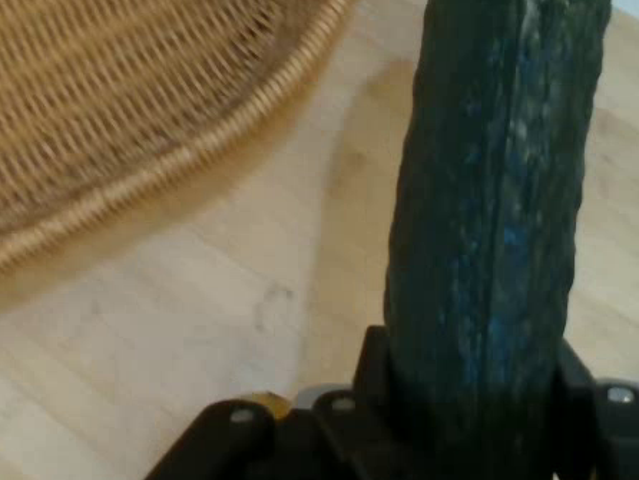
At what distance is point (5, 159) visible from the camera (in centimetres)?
38.8

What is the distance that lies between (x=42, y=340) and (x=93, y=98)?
0.364 feet

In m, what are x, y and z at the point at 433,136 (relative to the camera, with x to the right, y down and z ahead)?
(0.019, -0.018, 0.147)

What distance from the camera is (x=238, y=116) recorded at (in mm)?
308

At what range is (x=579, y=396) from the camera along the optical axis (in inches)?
5.66

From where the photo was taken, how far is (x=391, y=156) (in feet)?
1.255

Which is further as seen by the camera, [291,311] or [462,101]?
[291,311]

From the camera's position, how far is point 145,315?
37.5 cm

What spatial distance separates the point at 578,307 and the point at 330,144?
0.126 metres

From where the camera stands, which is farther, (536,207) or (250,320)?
(250,320)

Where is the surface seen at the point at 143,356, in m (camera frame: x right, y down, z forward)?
(-0.075, 0.050, 0.370)

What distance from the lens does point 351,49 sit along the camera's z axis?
15.67 inches

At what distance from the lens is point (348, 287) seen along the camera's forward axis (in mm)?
369

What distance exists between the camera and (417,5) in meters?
0.400

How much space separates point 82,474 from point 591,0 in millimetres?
292

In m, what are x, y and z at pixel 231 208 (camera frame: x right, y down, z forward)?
(-0.039, -0.014, 0.385)

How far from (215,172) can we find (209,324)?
0.070 meters

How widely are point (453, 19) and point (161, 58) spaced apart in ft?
0.891

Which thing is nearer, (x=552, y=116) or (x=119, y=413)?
(x=552, y=116)

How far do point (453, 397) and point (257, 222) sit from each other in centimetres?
24.4

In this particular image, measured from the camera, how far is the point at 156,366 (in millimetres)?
369
